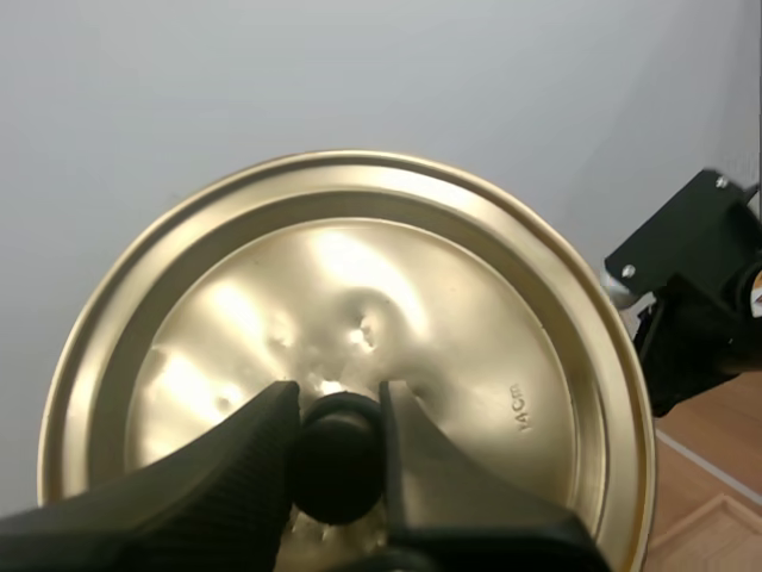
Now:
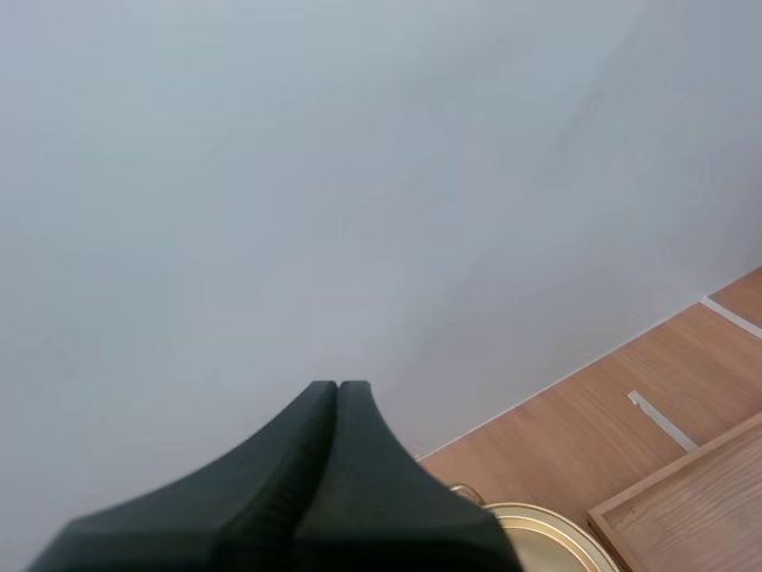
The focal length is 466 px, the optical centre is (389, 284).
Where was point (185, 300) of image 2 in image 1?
hidden
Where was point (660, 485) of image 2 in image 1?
out of view
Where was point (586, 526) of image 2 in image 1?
out of view
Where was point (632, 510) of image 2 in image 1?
out of view
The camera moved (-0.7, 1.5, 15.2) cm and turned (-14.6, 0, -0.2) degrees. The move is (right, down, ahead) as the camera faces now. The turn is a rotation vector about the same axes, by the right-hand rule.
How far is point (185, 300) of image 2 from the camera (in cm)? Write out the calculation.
Match in image 1: hidden, so can't triangulate
Depth by eye ≈ 34.2 cm
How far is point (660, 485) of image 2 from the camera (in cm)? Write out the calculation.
Match in image 1: out of view, so can't triangulate
Depth by eye ≈ 43.2 cm
